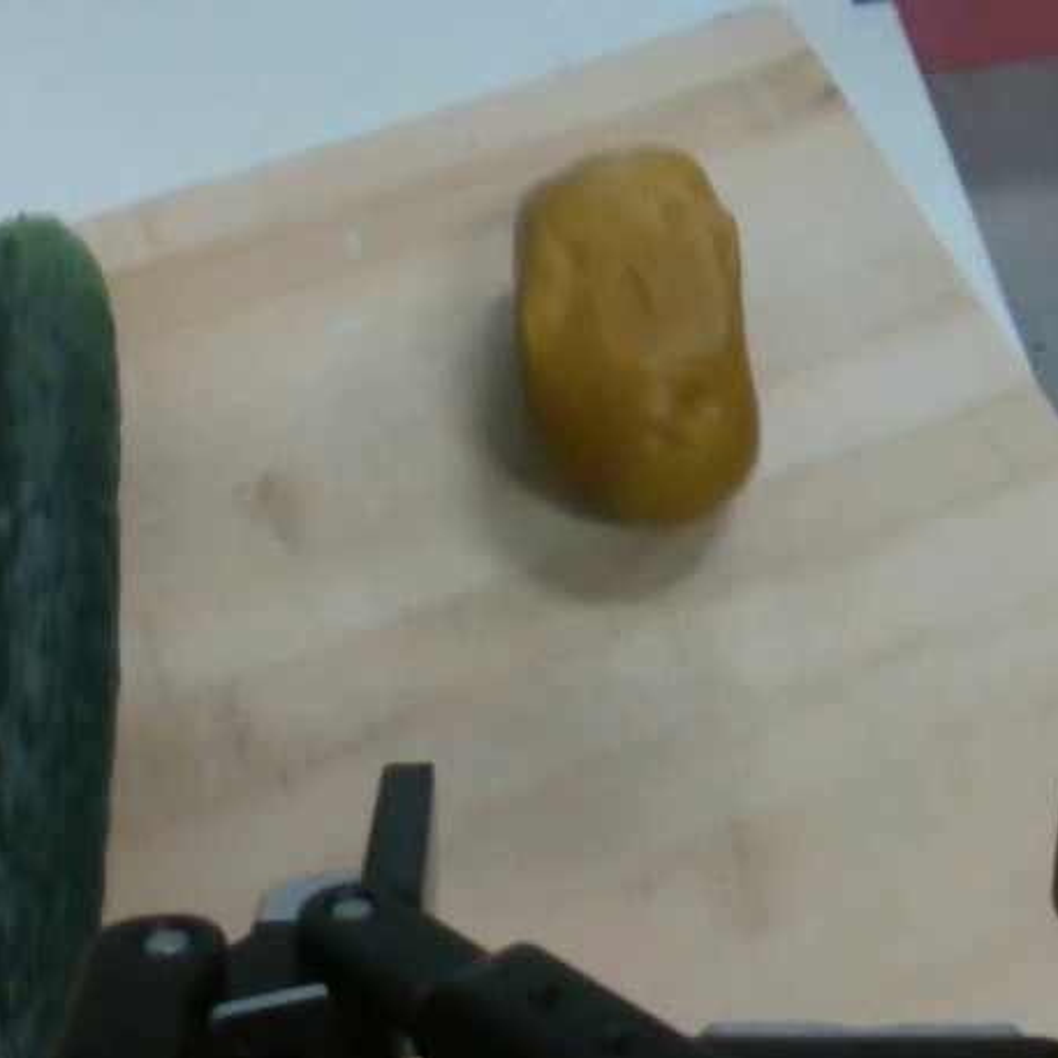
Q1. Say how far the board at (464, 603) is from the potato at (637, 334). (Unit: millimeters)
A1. 75 millimeters

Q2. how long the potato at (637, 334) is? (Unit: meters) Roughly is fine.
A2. 0.09 meters

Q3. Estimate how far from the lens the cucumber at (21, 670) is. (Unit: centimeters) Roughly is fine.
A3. 28 centimeters

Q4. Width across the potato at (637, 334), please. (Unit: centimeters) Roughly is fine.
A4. 5 centimeters

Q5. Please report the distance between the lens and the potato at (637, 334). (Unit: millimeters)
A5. 308 millimeters

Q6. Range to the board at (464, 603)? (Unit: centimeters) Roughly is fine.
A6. 33 centimeters

